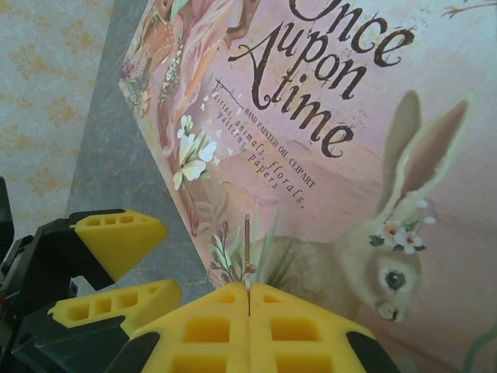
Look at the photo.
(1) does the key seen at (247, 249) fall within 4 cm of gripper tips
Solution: Yep
